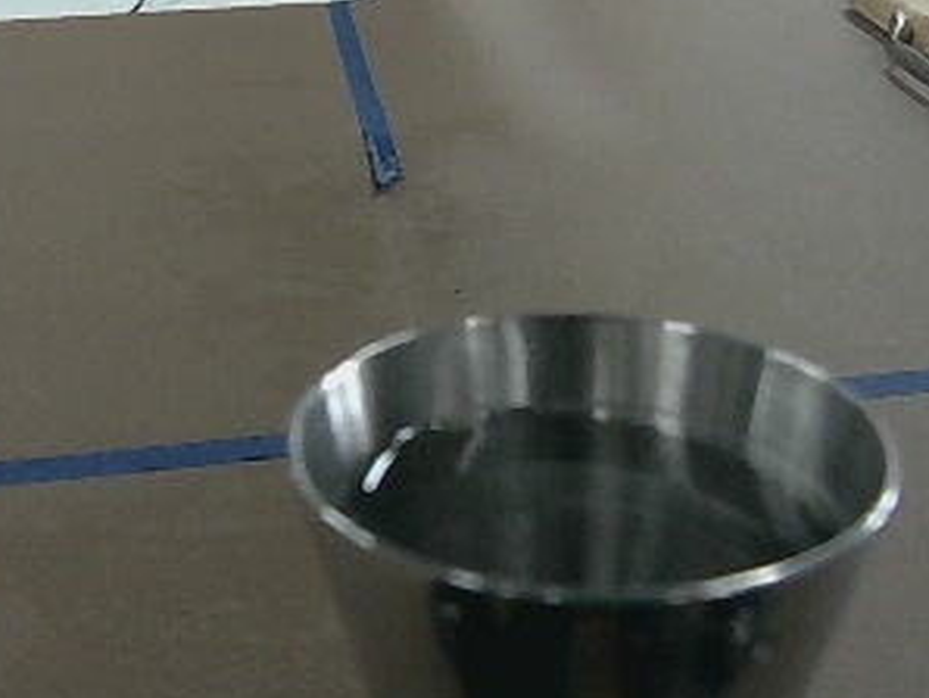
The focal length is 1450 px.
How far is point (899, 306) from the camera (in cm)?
40.0
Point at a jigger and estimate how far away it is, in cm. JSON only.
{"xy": [596, 528], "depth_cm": 20.9}
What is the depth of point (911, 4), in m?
0.622
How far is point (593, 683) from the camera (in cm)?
16.0
